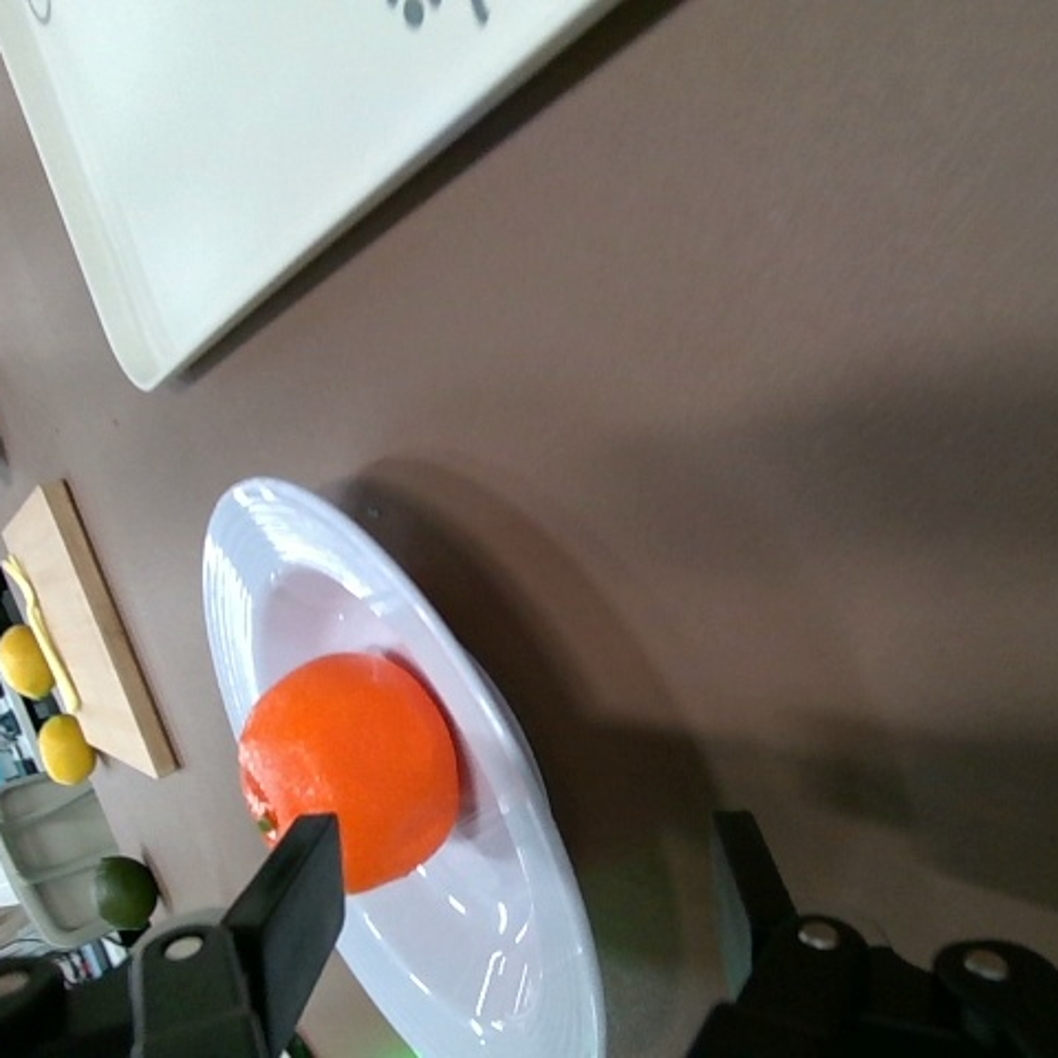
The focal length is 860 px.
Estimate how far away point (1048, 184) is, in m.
0.112
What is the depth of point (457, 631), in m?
0.262
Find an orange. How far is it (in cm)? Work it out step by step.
Location: (349, 765)
Endpoints: (294, 671), (413, 869)
Span in the image = √((413 − 294)² + (869 − 671)²) = 231 px
True span ≈ 7.1 cm
Distance from the camera = focal length × true span ÷ span in the image = 860 × 7.1 ÷ 231 = 26.4 cm
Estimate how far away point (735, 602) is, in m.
0.176
